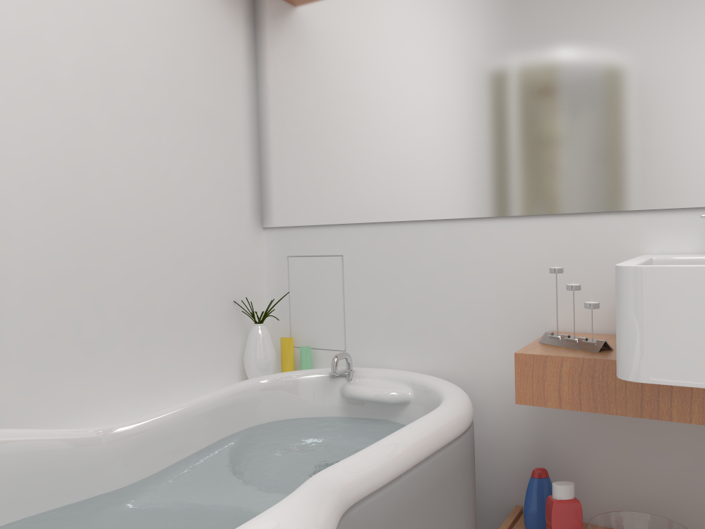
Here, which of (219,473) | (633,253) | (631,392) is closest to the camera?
(631,392)

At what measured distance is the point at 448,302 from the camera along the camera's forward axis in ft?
6.26

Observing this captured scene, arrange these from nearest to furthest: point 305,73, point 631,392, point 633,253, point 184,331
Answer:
point 631,392 → point 633,253 → point 184,331 → point 305,73

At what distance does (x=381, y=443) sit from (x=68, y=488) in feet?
2.27

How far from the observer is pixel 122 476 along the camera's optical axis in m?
1.41

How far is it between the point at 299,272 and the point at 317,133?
0.49 metres

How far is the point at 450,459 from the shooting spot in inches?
56.0

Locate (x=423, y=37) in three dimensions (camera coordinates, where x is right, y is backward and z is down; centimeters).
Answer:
(22, -190, -70)

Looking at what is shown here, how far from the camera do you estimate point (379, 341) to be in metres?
2.04

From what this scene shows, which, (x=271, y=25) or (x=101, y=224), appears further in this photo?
(x=271, y=25)

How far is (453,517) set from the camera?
4.70 feet

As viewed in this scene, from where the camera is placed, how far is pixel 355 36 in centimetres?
202

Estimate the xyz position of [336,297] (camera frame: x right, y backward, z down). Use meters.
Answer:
(-0.06, -2.12, 0.11)

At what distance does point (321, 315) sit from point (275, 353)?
0.69 ft

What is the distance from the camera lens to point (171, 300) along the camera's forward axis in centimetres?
189

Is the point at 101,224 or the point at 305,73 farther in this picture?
the point at 305,73

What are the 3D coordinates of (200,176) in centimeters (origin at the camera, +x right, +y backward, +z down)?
(-50, -199, -29)

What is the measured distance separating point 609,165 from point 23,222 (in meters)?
1.51

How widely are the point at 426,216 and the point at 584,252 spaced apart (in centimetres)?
49

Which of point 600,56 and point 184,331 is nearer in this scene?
point 600,56

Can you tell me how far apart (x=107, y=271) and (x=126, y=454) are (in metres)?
0.52

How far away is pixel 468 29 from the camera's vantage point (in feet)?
5.97

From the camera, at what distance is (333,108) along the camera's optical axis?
2.08 metres
